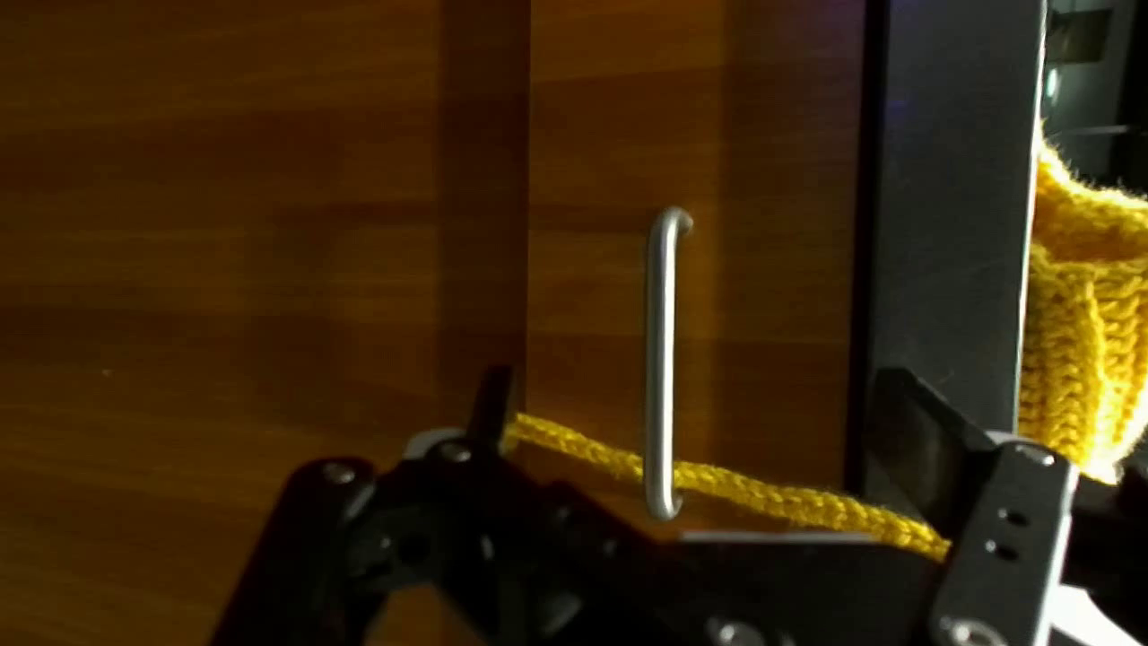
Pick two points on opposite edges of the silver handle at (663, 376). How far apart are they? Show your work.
Real span ≈ 10.0 cm
Endpoints: (658, 517), (671, 207)
Span in pixels = sqrt((671 - 658)^2 + (517 - 207)^2) = 310 px
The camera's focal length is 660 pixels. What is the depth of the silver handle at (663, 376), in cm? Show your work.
Distance from the camera = focal length * real span / span in pixels = 660 * 10.0 / 310 = 21.3 cm
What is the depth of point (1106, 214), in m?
0.218
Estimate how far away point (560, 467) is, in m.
0.239
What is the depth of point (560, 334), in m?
0.244
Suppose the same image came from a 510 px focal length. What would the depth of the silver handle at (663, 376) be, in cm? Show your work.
Distance from the camera = focal length * real span / span in pixels = 510 * 10.0 / 310 = 16.5 cm
